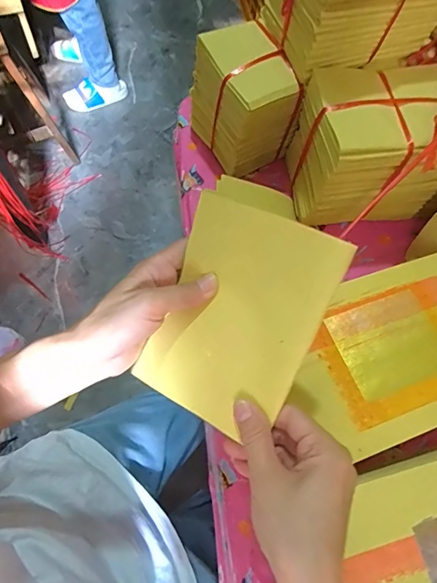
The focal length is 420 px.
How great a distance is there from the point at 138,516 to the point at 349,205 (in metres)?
0.486

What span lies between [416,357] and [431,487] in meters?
0.122

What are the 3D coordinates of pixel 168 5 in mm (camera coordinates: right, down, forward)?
(-221, -1250, 1835)

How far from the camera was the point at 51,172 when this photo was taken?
4.874ft

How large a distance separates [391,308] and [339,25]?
301 mm

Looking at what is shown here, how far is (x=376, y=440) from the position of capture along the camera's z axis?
386mm

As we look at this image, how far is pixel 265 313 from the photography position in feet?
0.996

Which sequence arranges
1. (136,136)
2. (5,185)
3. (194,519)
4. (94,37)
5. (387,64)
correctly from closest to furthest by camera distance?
(387,64) < (194,519) < (5,185) < (94,37) < (136,136)

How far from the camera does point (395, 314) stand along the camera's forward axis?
443 millimetres

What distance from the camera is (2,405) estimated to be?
12.29 inches

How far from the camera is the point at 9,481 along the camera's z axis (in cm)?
51.3

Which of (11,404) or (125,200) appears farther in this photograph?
(125,200)

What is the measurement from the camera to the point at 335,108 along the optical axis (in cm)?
45.3

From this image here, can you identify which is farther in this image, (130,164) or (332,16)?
(130,164)

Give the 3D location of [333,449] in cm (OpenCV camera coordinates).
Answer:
(7.4, 10.2, 27.0)

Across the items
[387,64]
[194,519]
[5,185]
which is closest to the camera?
[387,64]

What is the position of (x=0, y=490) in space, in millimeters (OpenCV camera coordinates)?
(-259, 236, 498)

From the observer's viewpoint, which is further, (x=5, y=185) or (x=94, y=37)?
(x=94, y=37)

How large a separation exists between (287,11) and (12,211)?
0.975 meters

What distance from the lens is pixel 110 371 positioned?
0.318 meters

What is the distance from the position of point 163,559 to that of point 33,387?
0.352 metres

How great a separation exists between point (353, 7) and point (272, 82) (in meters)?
0.106

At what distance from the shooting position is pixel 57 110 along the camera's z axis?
1604 mm
